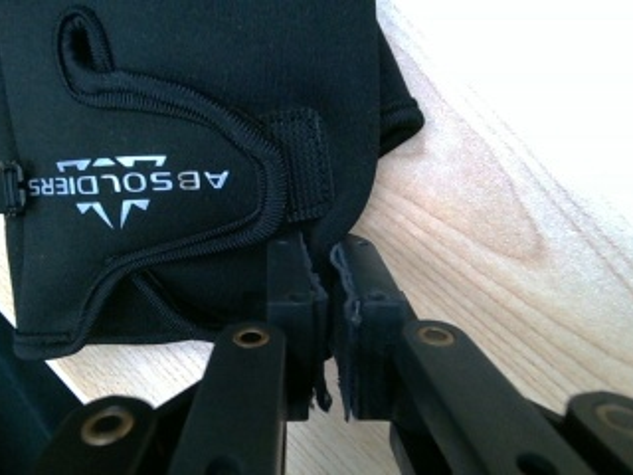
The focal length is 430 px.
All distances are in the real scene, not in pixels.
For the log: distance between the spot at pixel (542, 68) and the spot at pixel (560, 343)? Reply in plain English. The distance of the spot at pixel (542, 68) from the spot at pixel (560, 343) is about 6.5 centimeters.
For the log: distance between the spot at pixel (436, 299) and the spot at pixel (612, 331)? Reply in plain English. The distance of the spot at pixel (436, 299) from the spot at pixel (612, 331) is about 4.0 centimeters.
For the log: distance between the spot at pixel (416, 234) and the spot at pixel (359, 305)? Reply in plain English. The distance of the spot at pixel (416, 234) from the spot at pixel (359, 305) is about 4.3 centimeters.
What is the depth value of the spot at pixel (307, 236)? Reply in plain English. The depth at the spot at pixel (307, 236) is 8.8 centimeters.
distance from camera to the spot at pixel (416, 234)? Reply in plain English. Seen from the camera, the spot at pixel (416, 234) lies at a depth of 11.0 centimeters.
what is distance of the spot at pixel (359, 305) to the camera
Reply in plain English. Measured from the camera, the spot at pixel (359, 305) is 7.2 centimeters away.
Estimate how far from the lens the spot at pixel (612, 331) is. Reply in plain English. The photo places the spot at pixel (612, 331) at a depth of 10.6 centimeters.
